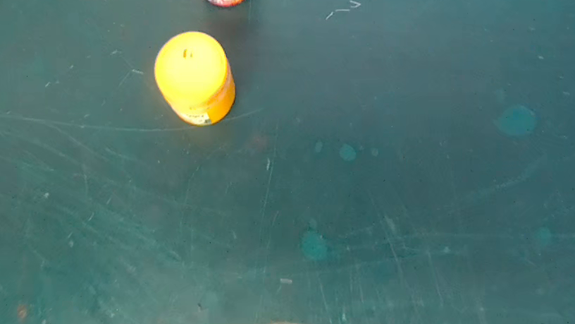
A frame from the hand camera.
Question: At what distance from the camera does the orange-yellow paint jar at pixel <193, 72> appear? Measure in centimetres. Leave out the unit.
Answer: 22.0

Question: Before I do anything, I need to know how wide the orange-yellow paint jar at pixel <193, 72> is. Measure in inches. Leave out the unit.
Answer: 1.3

